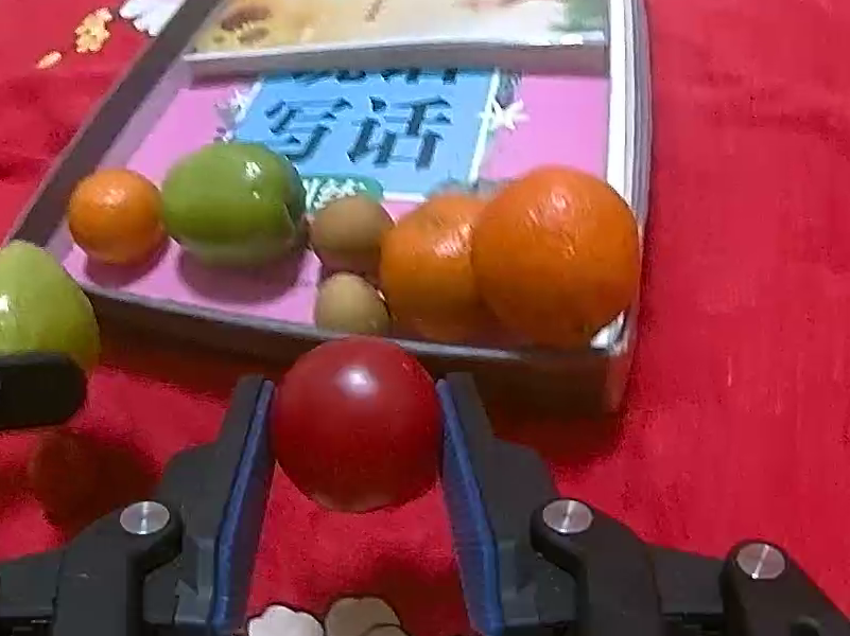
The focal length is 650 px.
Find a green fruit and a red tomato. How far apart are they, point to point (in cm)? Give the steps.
Green fruit: pixel (233, 204), depth: about 20.7 cm
Red tomato: pixel (357, 413), depth: about 10.3 cm
Difference in the image plane: about 5.5 cm
Depth difference = 20.7 - 10.3 = 10.4 cm
Distance = sqrt(difference in the image plane^2 + depth difference^2) = sqrt(5.5^2 + 10.4^2) = 11.8 cm
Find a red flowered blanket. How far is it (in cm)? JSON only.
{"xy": [822, 295], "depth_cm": 16.2}
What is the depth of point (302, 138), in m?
0.27
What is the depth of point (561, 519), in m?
0.08
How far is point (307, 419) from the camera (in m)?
0.10
